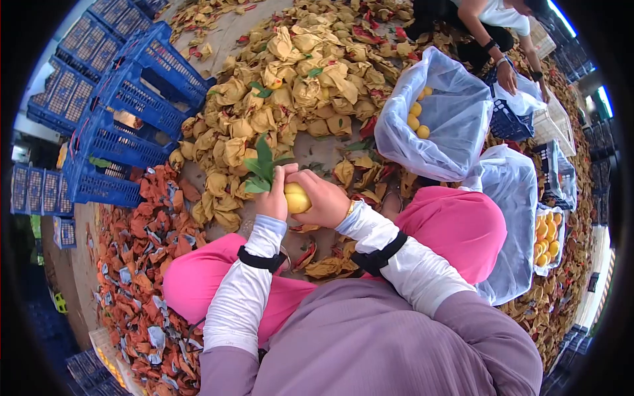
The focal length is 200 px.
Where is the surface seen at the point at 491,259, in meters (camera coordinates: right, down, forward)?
(0.343, 0.109, 0.265)

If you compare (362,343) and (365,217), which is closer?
(362,343)

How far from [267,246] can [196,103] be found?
87.3 cm

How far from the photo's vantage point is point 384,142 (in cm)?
59.5

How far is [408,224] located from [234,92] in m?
0.699

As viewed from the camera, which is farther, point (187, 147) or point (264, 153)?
point (187, 147)

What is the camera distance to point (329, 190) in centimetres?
35.8

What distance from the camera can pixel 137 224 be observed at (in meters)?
0.664

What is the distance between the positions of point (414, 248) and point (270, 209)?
0.844 ft

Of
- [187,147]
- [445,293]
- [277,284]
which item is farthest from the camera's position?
[187,147]

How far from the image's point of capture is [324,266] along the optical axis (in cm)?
68.9

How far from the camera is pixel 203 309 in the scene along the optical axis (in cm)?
32.3

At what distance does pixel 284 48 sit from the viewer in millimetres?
493

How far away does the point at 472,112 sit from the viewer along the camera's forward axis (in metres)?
0.513

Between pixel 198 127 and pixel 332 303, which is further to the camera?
pixel 198 127

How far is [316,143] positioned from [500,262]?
2.844ft

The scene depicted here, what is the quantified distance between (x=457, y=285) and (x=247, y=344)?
36.1 cm

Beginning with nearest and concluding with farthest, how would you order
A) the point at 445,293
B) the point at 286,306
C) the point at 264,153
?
the point at 445,293 < the point at 264,153 < the point at 286,306

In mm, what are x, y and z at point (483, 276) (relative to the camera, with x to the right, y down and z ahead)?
(337, 147, 278)

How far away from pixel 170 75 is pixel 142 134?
0.503m

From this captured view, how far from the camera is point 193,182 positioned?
0.790 meters

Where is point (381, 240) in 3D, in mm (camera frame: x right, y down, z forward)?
(115, 62, 326)

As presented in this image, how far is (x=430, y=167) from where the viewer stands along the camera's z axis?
1.676 feet
